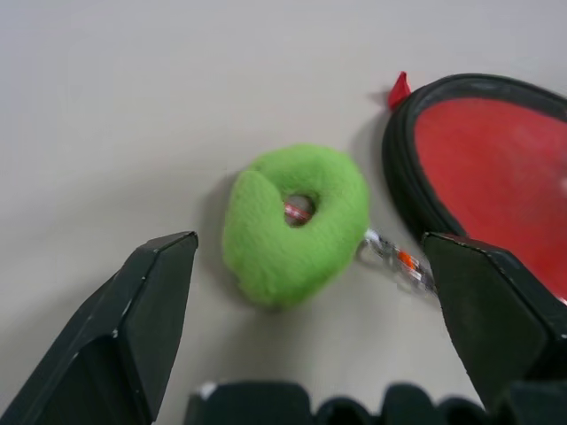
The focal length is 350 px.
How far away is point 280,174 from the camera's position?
14.7 cm

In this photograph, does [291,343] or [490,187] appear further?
[490,187]

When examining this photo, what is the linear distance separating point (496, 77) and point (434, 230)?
150 millimetres

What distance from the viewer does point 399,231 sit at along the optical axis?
0.538 ft

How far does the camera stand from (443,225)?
0.485 feet

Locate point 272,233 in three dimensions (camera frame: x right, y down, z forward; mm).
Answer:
(-4, 7, 126)

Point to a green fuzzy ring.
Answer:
(297,221)

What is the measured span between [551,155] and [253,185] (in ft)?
0.620

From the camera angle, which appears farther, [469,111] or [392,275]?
[469,111]

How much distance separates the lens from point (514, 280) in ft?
0.224

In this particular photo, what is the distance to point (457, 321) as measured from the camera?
0.085m

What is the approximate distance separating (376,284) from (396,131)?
0.083 m

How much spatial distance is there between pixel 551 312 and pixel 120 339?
76 mm

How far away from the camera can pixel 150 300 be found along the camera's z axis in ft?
0.224

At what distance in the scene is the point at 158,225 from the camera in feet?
0.470

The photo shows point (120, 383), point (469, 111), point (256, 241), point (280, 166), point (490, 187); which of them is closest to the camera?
point (120, 383)

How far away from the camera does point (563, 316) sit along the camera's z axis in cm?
6.1

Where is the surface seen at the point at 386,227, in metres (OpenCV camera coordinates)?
(0.049, 0.006, 0.164)
